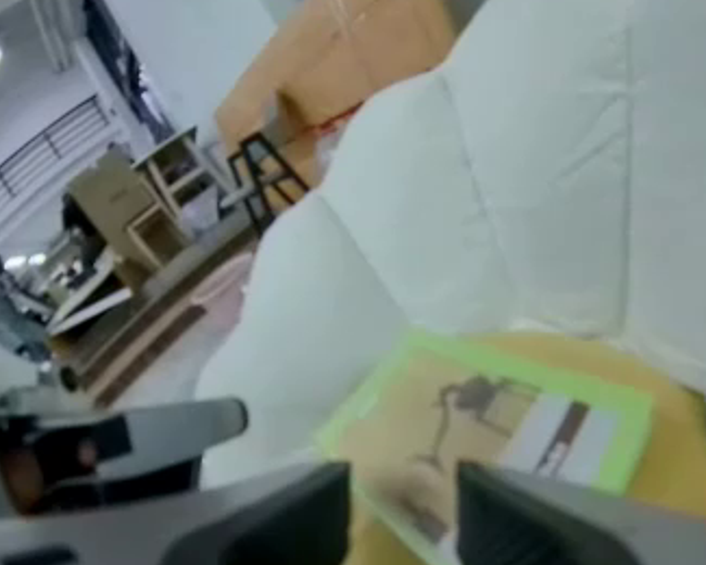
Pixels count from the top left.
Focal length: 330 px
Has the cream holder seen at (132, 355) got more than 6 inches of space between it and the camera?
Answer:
I don't see a cream holder.
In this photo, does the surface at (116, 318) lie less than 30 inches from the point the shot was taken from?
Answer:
No
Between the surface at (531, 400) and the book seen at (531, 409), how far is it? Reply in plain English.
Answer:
A string stretched from the book seen at (531, 409) to the surface at (531, 400) would measure 0.3 inches.
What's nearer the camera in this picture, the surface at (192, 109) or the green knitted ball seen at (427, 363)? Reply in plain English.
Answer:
This image doesn't seem to have a green knitted ball in it.
